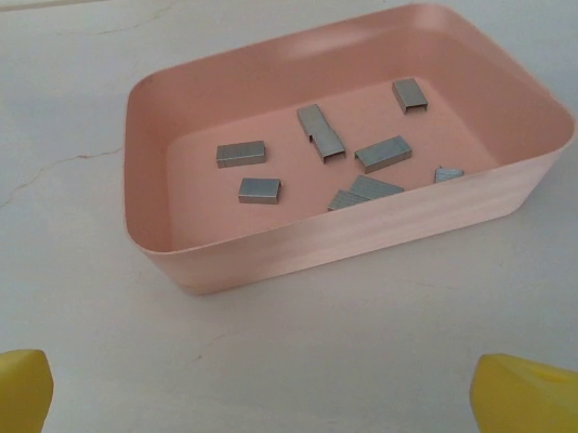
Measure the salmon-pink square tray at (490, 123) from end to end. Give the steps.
Actual size ≈ 18.3 cm
Endpoints: (124, 197), (542, 87)
Apparent size = √((542 − 124)² + (197 − 87)²) = 432 px
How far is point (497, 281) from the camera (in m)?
0.172
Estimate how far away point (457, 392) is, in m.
0.149
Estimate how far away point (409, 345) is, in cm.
16.2
